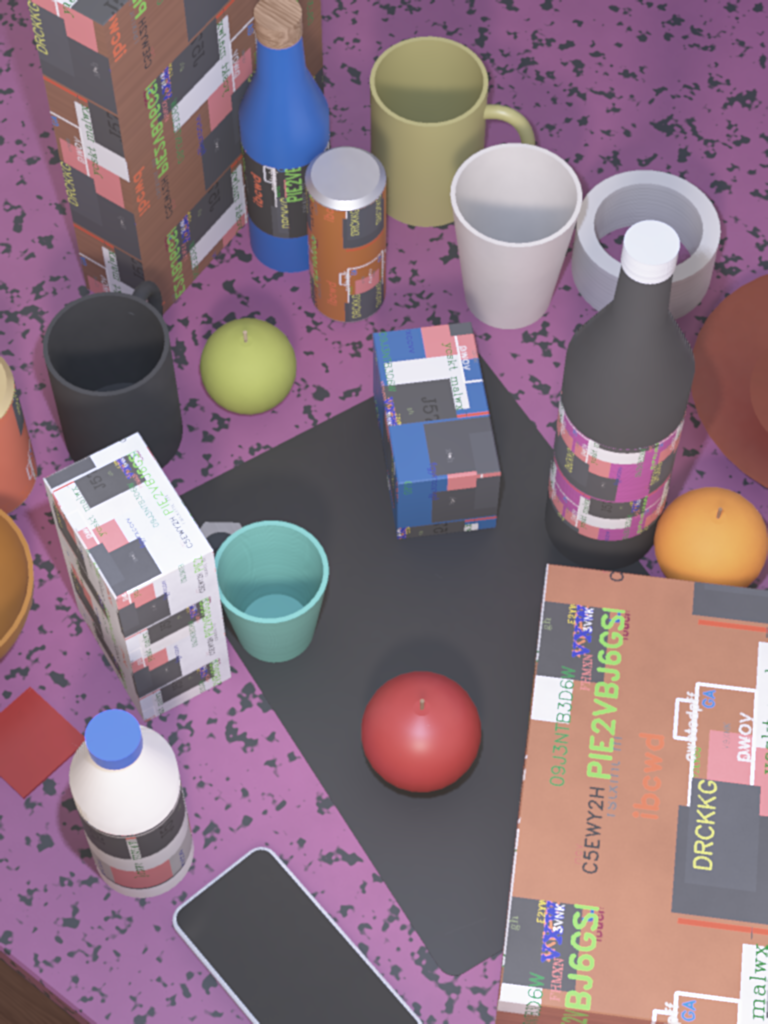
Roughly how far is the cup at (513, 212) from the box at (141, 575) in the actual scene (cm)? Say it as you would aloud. forty-three centimetres
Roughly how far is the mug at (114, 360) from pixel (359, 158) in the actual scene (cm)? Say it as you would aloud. twenty-one centimetres
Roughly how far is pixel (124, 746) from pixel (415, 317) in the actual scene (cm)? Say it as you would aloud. forty-seven centimetres
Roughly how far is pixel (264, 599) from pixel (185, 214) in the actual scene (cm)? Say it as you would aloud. twenty-seven centimetres
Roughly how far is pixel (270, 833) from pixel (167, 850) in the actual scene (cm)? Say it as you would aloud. nine centimetres
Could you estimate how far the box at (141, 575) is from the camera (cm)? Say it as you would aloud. one hundred nineteen centimetres
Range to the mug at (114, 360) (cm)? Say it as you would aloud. one hundred forty-two centimetres
